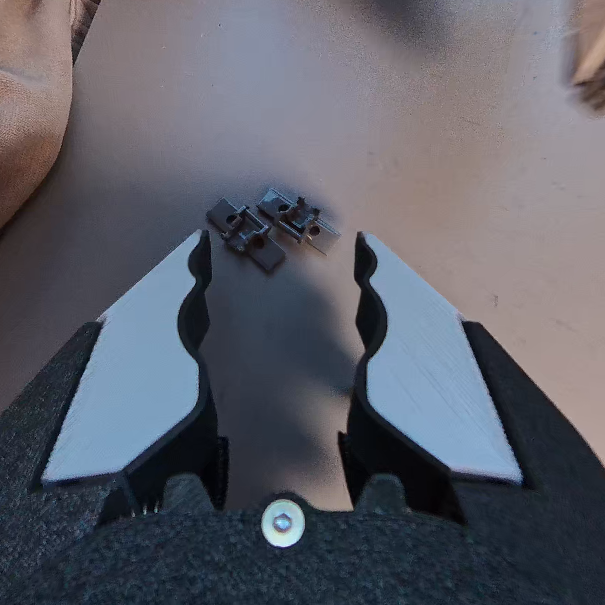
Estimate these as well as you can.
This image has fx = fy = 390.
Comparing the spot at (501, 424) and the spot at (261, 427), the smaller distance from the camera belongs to the spot at (501, 424).
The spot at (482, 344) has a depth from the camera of 8.8 centimetres.
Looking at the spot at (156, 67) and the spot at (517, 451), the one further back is the spot at (156, 67).
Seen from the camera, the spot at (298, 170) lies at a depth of 17.1 centimetres.
